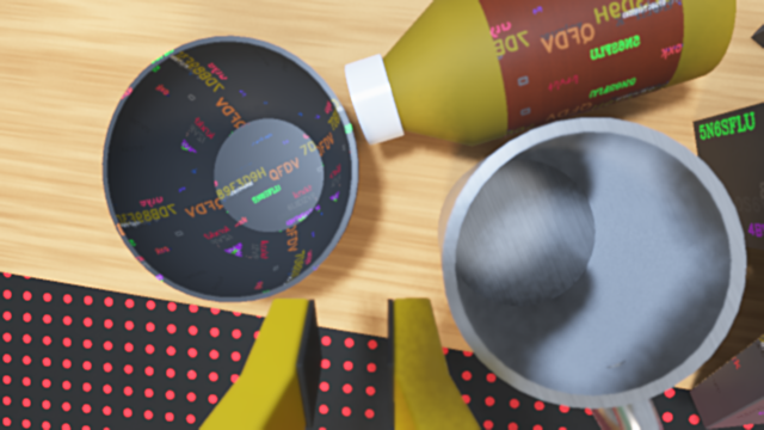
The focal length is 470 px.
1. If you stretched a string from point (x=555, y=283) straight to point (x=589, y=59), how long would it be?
90mm
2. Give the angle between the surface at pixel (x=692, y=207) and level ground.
90°
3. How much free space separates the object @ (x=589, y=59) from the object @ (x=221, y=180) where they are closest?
3mm
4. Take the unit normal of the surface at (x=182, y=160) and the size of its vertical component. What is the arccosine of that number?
56°
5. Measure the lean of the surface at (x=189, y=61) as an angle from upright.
10°
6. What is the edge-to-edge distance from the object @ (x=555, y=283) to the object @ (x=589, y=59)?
5mm
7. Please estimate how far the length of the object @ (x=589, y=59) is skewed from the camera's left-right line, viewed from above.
16°
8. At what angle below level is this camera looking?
83°
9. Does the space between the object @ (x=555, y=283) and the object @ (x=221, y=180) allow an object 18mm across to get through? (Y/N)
Y
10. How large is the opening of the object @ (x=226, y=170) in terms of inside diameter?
88mm
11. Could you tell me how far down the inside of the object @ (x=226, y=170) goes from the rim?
42mm
